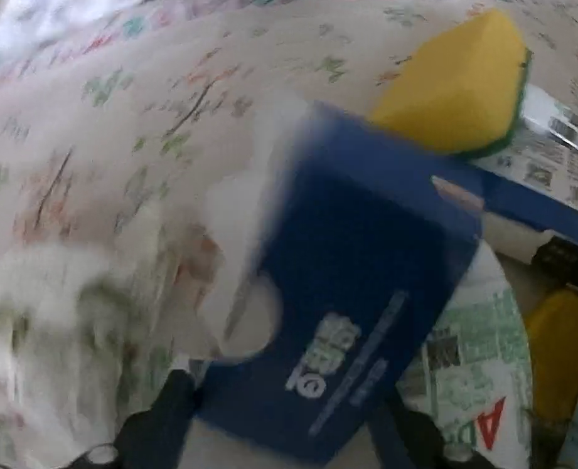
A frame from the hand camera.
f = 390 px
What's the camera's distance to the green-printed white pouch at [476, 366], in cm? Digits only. 10.3
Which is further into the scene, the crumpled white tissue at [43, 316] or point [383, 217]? crumpled white tissue at [43, 316]
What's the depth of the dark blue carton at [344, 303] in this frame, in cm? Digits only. 8.6
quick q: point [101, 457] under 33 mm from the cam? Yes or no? no
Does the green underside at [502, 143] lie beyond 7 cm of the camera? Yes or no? yes
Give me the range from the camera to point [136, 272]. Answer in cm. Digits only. 11.8
